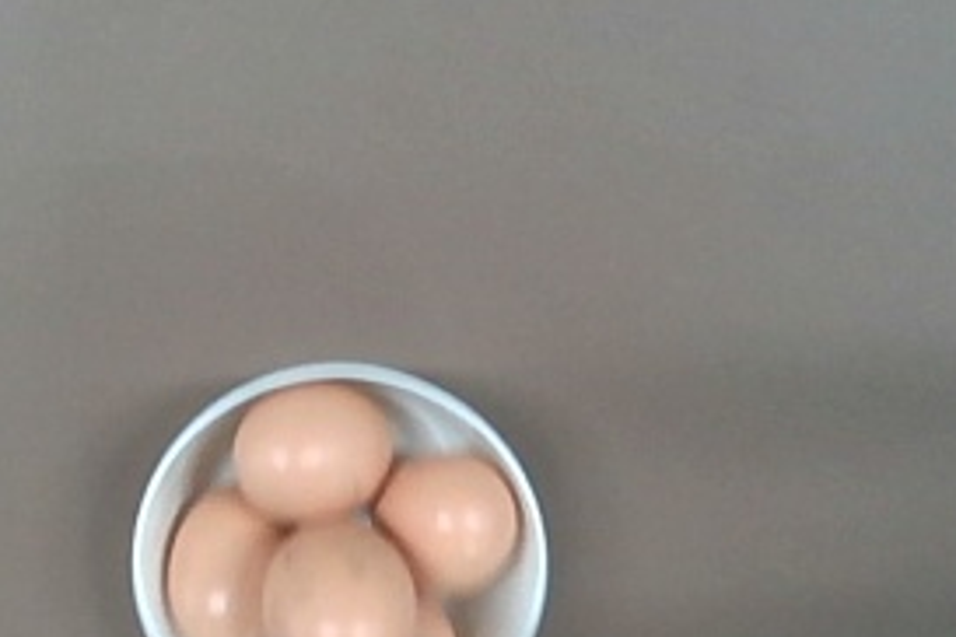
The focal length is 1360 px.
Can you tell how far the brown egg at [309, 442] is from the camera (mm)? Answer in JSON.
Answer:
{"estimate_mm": 379}
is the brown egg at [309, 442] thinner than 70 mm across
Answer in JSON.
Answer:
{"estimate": true}
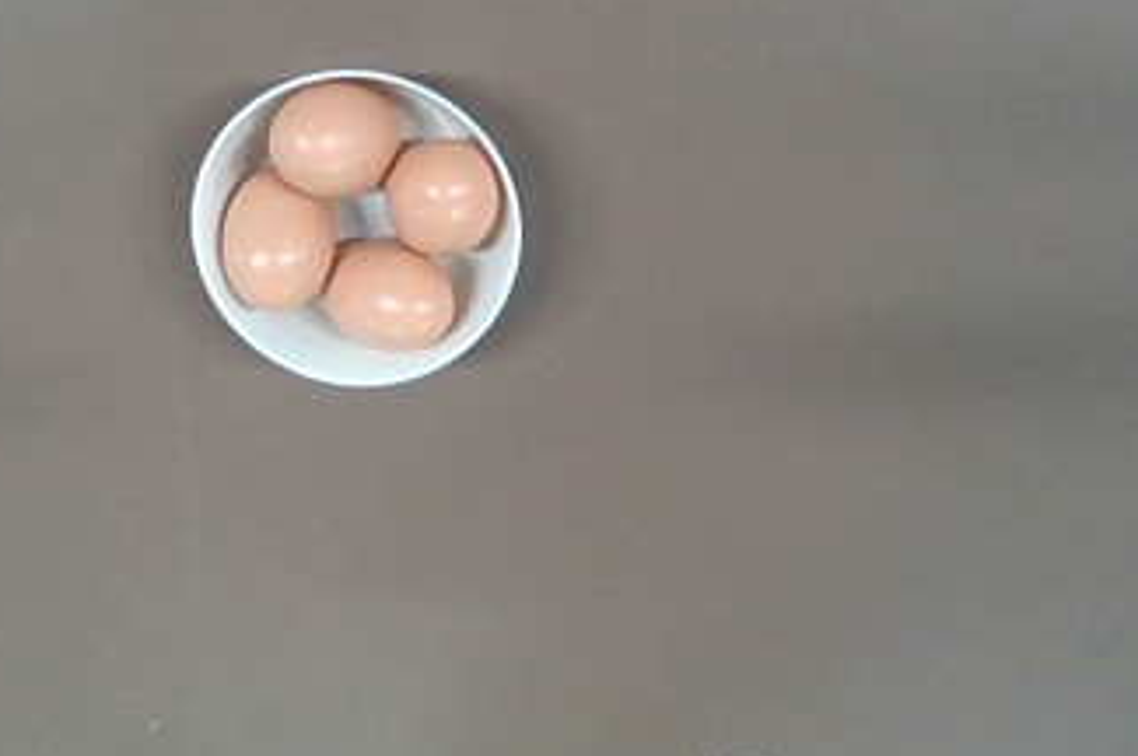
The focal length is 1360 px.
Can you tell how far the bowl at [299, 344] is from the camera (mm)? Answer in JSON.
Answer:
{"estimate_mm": 516}
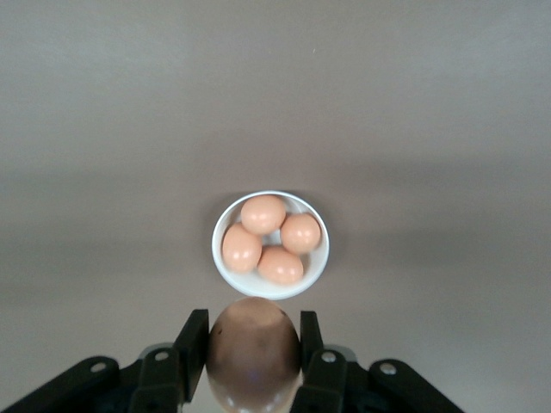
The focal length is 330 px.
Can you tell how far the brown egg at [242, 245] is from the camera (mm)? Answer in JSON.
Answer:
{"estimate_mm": 343}
